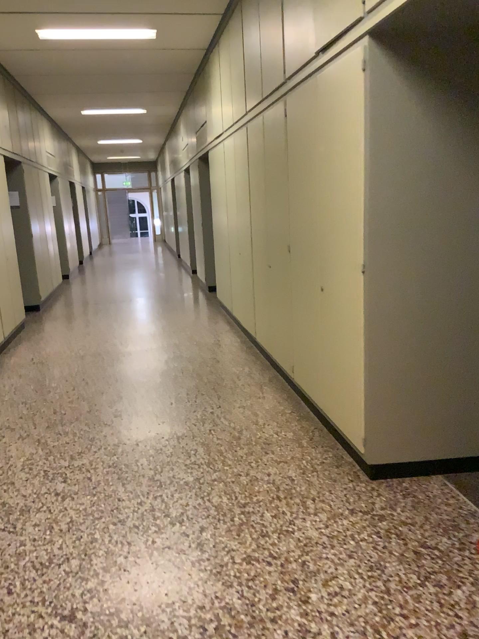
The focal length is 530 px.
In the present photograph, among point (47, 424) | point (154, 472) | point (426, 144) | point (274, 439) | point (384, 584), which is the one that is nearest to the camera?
point (384, 584)

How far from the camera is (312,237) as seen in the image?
3330 mm

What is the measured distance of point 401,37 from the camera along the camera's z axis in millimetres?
2367

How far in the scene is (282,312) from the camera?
4.21 meters

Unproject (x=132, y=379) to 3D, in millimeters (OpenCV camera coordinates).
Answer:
(-931, 586, 4672)

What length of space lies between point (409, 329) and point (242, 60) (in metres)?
3.17

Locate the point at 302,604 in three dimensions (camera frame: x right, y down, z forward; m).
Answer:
(0.24, 1.11, 2.03)

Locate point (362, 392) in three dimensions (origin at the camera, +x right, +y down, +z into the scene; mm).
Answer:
(632, 407, 2732)

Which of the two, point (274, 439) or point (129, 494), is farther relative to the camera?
point (274, 439)

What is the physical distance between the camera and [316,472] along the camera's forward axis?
9.82 ft

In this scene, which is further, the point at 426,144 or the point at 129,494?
the point at 129,494

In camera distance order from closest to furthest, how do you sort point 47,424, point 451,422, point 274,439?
point 451,422 → point 274,439 → point 47,424

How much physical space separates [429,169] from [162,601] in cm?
221

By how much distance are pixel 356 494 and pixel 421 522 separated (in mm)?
356

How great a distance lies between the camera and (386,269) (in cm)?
263

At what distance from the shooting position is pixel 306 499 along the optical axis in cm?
273

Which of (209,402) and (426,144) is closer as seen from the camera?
(426,144)

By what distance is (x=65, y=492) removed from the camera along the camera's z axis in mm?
2926

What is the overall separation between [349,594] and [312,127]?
2431 mm

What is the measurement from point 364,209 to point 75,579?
6.81 feet

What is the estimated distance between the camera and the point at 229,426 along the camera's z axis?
3639 mm

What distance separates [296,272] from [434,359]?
1.27 m

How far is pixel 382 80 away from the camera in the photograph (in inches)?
95.0
